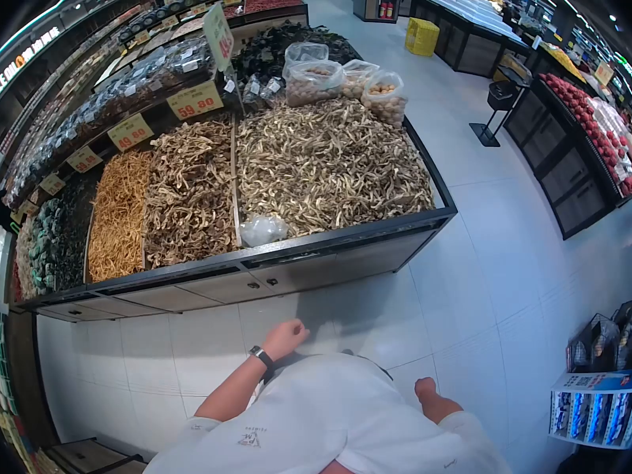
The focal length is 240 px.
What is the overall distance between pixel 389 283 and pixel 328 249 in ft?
2.952

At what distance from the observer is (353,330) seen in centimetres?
143.6

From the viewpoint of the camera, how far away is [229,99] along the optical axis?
0.901 metres

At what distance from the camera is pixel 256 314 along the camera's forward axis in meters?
1.520

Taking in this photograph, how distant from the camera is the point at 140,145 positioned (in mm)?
867

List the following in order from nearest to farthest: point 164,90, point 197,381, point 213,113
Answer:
point 164,90, point 213,113, point 197,381

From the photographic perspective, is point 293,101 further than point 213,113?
No

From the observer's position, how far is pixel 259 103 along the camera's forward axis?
97.3cm

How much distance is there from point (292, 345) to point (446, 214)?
71.3cm

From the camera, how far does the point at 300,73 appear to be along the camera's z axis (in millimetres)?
733

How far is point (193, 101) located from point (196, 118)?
122 millimetres

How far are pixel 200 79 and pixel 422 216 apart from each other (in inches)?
39.57

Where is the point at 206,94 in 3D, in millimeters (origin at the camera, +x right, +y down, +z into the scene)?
(-434, -566, 767)

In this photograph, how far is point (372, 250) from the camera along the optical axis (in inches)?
39.54

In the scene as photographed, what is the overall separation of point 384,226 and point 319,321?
865mm

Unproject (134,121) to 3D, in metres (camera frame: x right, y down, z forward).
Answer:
(-0.771, -0.496, 0.728)

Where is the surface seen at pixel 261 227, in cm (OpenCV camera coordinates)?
(-16.6, -3.1, 73.1)

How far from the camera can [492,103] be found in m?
1.663

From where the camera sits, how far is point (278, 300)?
154.5cm

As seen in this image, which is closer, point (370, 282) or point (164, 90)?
point (164, 90)

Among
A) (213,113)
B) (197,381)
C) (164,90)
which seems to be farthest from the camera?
(197,381)

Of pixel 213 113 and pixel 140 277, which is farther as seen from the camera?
pixel 213 113

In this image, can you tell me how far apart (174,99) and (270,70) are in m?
0.515
